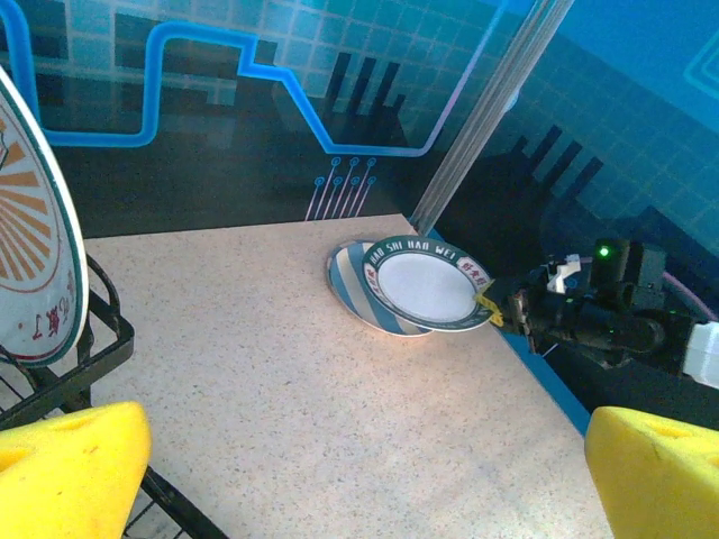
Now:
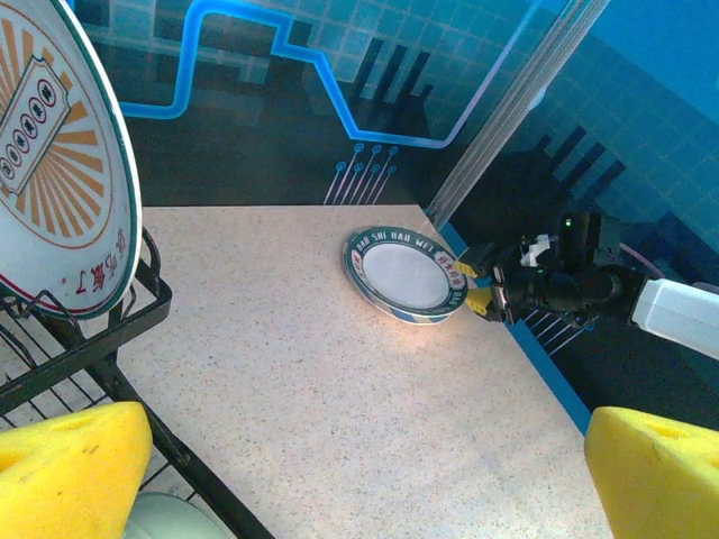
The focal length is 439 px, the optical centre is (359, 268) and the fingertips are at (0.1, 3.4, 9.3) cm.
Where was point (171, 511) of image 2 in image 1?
out of view
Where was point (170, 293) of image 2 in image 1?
[132, 331]
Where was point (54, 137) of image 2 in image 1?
out of view
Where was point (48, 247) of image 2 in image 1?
[3, 292]
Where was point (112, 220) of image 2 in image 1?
[62, 261]
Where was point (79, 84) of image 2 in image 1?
[13, 126]
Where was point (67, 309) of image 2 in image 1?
[24, 356]
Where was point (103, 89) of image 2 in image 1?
[30, 129]
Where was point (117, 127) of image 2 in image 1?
[49, 167]
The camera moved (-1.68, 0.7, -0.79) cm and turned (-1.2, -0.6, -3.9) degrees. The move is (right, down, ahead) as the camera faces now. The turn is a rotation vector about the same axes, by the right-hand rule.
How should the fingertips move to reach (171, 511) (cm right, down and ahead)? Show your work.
Same point in image 1: out of view, so can't triangulate
Depth ≈ 26.5 cm
Right of the camera ≈ -11.5 cm
Down from the camera ≈ 14.9 cm
From the fingertips = (right, down, depth) − fingertips = (-11.5, 14.9, 26.5) − (0.1, 3.4, 9.3) = (-11.6, 11.5, 17.2) cm
Between the fingers? no
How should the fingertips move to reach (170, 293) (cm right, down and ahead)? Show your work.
Same point in image 1: (132, 331)
Lens distortion: small
Corrected for the turn = (132, 331) rotated by (1.2, 0.6, 3.9) degrees = (135, 306)
Disparity in x = 135 − 170 = -35 px
Pixels from centre = 135 − 359 = -224 px
Depth = (focal length × move right − pixels from centre × move ahead) ÷ disparity = (439 × (-1.68) − (-224) × (-0.79)) ÷ (-35) = (-737.52 − 176.96) ÷ (-35) = -914.48 ÷ (-35) = 26.1 cm
Right of the camera = (x − centre x) × depth ÷ focal length = (170 − 359) × 26.1 ÷ 439 = -11.2 cm
Down from the camera = (y − centre y) × depth ÷ focal length = (293 − 268) × 26.1 ÷ 439 = 1.5 cm
From the fingertips = (right, down, depth) − fingertips = (-11.2, 1.5, 26.1) − (0.1, 3.4, 9.3) = (-11.3, -1.9, 16.8) cm
Between the fingers? no
